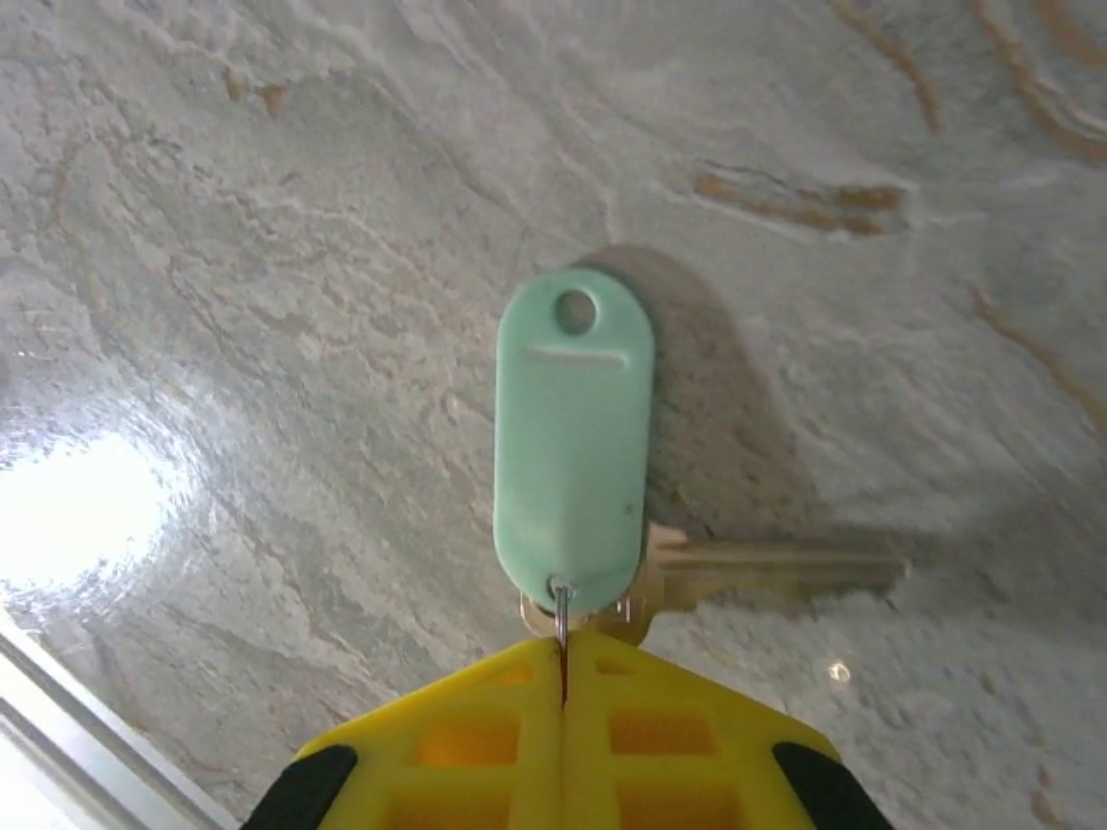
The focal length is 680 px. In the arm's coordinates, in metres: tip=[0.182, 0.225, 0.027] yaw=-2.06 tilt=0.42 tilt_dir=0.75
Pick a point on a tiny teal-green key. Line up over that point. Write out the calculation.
Tiny teal-green key: at (575, 350)
Where the gripper would land: (586, 633)
Gap right in the picture ≈ -0.002 m
Gap up in the picture ≈ 0.043 m
Picture right, in the arm's axes = (cos(yaw), sin(yaw)) = (cos(-2.06), sin(-2.06)) = (-0.470, -0.883)
Picture up, in the arm's axes = (-sin(yaw), cos(yaw)) = (0.883, -0.470)
Move = gap right × picture right + gap up × picture up = -0.002 × (-0.470, -0.883) + 0.043 × (0.883, -0.470) = (0.039, -0.018) m
New position = tip + move = (0.182, 0.225) + (0.039, -0.018) = (0.221, 0.207) m
Distance to move = √(0.039² + (-0.018)²) = 0.043 m
Lined up to begin with (within 0.02 m)? 0.043 ≥ 0.02, so no
